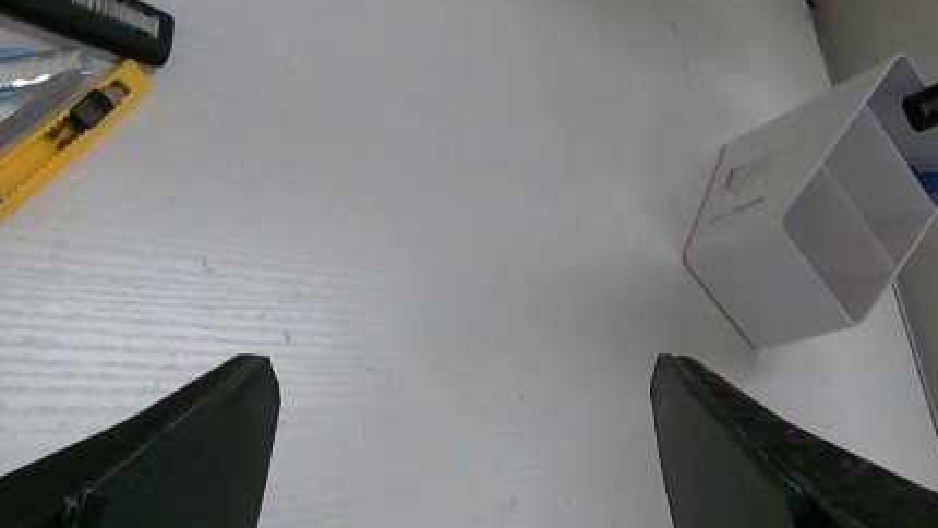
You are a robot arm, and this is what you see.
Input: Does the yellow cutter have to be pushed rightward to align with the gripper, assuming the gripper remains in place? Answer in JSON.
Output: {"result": true}
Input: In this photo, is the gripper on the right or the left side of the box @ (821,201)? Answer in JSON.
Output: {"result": "left"}
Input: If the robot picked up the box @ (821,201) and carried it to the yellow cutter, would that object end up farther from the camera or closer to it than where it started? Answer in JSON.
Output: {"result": "closer"}
